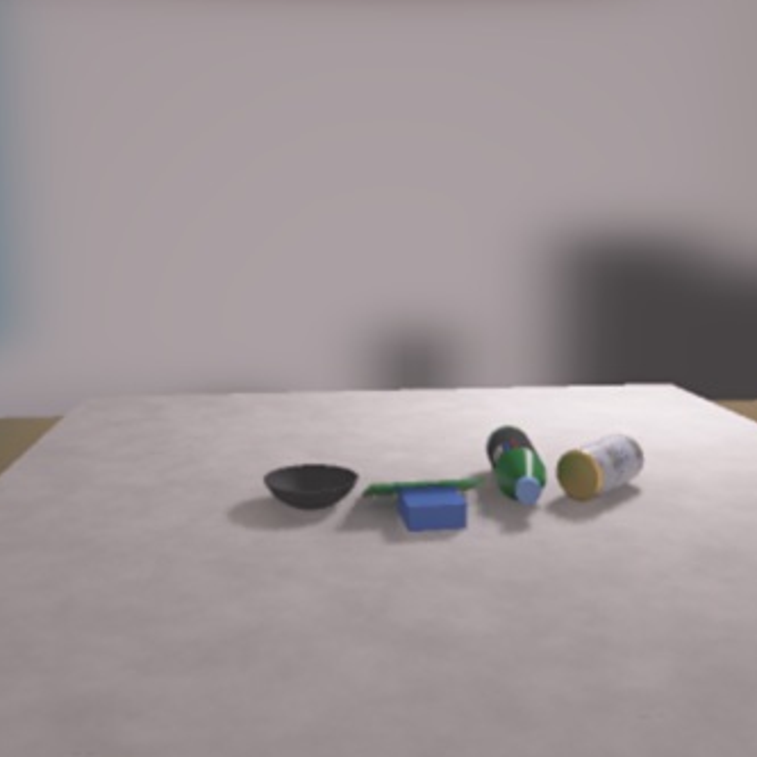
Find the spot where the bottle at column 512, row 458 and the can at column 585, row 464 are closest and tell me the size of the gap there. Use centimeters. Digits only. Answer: 1.5
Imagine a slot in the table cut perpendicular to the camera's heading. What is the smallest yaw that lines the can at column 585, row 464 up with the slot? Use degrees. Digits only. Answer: 48
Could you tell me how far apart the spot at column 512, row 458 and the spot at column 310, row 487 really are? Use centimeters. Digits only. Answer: 26.1
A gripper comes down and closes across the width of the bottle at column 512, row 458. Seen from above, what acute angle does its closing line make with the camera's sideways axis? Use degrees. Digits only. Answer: 1
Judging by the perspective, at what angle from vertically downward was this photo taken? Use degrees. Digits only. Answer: 79
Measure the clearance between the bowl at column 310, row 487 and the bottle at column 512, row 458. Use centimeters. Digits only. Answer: 17.1
